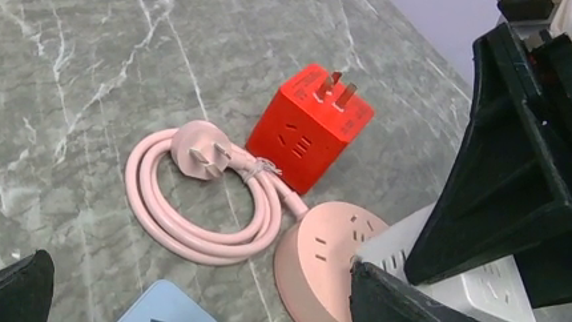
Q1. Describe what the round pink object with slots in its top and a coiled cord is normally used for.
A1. It is used to plug in several electrical devices from one wall outlet.

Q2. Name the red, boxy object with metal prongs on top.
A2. A plug adapter

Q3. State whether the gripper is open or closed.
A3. Open

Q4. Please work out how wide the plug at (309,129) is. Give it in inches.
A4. Just about 3.1 in.

